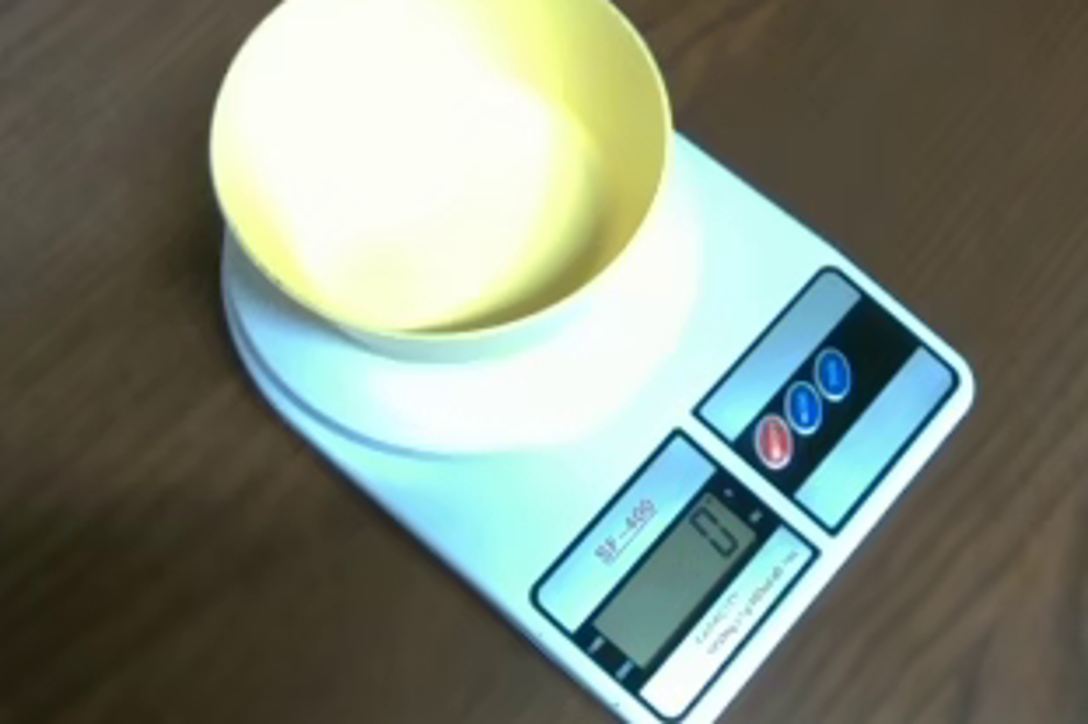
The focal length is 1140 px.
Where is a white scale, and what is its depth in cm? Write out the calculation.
Location: (652, 466)
Edges: (422, 538), (731, 177)
Size in the image = √((731 − 422)² + (538 − 177)²) = 475 px
Physical size ≈ 14.9 cm
Distance from the camera = focal length × physical size ÷ size in the image = 1140 × 14.9 ÷ 475 = 35.8 cm
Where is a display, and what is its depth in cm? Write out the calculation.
Location: (708, 543)
Edges: (616, 649), (733, 514)
Size in the image = √((733 − 616)² + (649 − 514)²) = 179 px
Physical size ≈ 5.1 cm
Distance from the camera = focal length × physical size ÷ size in the image = 1140 × 5.1 ÷ 179 = 32.5 cm
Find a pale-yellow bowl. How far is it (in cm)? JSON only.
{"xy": [442, 113], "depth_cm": 33.5}
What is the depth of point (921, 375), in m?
0.345
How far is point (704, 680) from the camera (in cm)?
31.5
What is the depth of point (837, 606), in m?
0.338
